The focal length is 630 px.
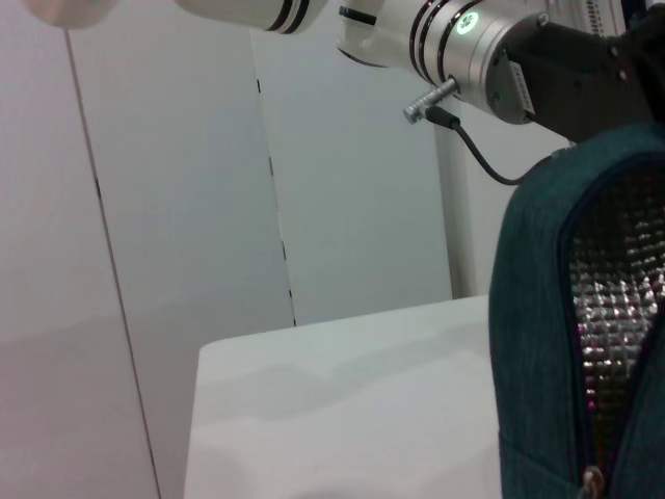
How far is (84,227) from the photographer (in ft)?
3.968

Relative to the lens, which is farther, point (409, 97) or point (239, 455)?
point (409, 97)

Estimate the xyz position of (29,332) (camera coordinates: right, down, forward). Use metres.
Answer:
(-0.591, 0.154, 1.213)

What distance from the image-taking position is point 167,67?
3.979ft

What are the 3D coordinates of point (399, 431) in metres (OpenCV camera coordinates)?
(0.041, 0.123, 0.428)

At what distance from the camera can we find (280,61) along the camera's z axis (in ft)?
4.016

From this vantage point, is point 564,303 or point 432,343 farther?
point 432,343

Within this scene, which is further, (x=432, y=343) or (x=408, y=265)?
(x=408, y=265)

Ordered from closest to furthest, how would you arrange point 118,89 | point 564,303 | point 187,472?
point 564,303, point 187,472, point 118,89

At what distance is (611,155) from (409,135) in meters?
1.071

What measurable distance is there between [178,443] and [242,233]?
46.2 cm

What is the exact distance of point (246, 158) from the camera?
1.241 m

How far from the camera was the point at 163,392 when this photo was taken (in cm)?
129.0

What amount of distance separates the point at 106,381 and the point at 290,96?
67.0cm

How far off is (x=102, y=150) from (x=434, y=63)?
1.013 m

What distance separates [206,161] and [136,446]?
59.2 cm

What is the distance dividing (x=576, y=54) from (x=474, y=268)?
105.3cm

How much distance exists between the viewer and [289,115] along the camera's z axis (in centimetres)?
123.5

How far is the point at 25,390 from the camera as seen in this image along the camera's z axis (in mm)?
1230

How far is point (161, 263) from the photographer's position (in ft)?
4.094

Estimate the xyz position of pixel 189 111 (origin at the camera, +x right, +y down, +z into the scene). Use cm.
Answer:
(-29.0, -27.1, 122.5)

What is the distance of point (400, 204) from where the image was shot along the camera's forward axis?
4.175 ft

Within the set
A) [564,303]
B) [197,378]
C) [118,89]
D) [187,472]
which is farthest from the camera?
[118,89]
